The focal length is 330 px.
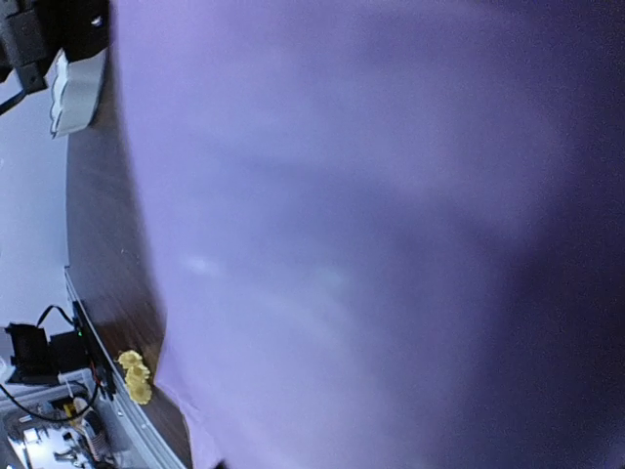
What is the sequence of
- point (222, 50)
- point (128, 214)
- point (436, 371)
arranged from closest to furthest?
point (436, 371) < point (222, 50) < point (128, 214)

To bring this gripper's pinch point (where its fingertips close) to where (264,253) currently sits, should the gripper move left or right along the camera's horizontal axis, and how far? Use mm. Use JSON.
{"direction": "left", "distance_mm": 23}

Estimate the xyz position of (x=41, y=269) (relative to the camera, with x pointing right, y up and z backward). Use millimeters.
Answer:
(-549, -73, -497)

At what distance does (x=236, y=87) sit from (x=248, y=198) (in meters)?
0.051

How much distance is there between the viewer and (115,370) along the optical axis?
0.343 meters

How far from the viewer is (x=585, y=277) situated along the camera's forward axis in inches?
2.44

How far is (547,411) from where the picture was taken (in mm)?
69

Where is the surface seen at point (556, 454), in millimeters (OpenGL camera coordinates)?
(72, -67, -66)

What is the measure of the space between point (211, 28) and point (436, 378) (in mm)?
185

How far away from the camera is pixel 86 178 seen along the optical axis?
1.087 feet

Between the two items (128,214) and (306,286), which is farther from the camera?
(128,214)

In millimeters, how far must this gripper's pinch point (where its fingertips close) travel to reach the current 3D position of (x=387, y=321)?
35

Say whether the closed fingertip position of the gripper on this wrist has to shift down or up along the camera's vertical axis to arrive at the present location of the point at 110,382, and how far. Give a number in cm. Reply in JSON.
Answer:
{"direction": "down", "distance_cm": 15.0}

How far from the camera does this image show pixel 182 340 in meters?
0.194

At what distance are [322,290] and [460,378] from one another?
56mm

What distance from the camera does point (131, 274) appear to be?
0.242 meters

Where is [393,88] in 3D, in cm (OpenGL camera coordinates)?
(2.3, 4.3, -9.1)

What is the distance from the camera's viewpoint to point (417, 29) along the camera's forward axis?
8.2 centimetres

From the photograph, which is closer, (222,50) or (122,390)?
(222,50)

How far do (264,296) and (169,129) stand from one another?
117 millimetres

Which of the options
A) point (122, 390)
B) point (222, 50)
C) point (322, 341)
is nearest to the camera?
point (322, 341)

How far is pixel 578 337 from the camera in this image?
0.063 metres

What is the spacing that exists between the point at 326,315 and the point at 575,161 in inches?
3.66

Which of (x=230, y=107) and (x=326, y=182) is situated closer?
(x=326, y=182)

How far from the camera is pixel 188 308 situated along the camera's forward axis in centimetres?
18.1

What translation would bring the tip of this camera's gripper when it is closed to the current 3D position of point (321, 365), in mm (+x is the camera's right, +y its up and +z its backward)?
(0, 3, -29)

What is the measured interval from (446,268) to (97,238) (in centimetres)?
35.7
